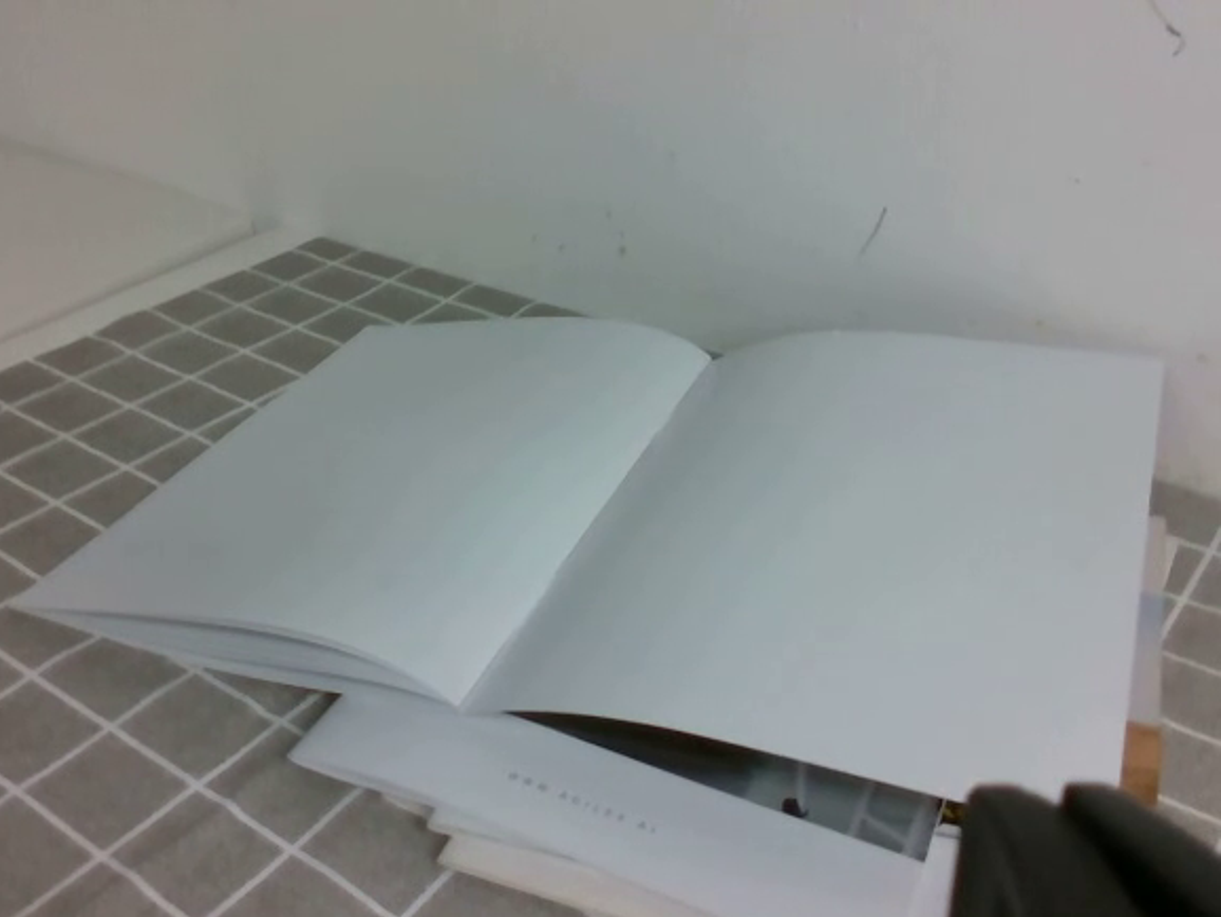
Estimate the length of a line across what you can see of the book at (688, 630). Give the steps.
Real size ≈ 41.2 cm
Opposite edges: (57, 568), (1129, 675)
Apparent size = sqrt((1129 - 57)^2 + (675 - 568)^2) = 1077 px
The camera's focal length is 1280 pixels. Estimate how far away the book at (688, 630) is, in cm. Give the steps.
Distance = focal length * real size / apparent size = 1280 * 41.2 / 1077 = 49.0 cm
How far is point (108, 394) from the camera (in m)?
0.690
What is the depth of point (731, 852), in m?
0.410
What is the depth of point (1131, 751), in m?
0.455
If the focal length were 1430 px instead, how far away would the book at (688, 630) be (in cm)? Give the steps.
Distance = focal length * real size / apparent size = 1430 * 41.2 / 1077 = 54.7 cm
